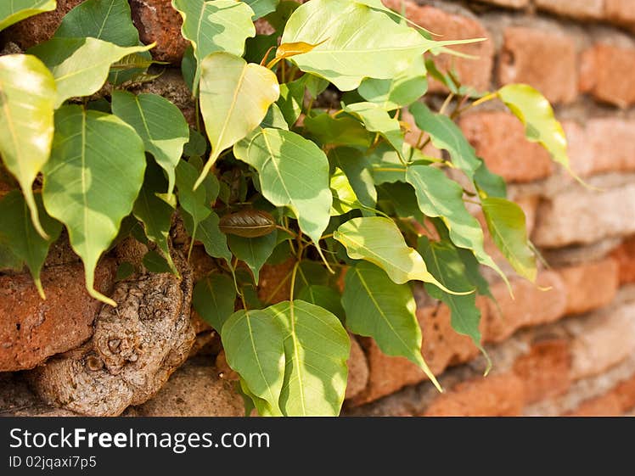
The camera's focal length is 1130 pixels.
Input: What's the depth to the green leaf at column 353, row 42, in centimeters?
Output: 81 centimeters
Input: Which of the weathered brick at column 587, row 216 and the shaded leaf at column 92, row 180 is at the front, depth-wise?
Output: the shaded leaf
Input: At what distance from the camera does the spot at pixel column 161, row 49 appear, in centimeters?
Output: 89 centimeters
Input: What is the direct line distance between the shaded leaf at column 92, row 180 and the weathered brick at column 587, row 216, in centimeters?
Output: 83 centimeters
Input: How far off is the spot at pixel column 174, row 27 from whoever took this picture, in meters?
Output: 0.90 meters
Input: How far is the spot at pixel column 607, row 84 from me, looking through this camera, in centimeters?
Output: 146 centimeters
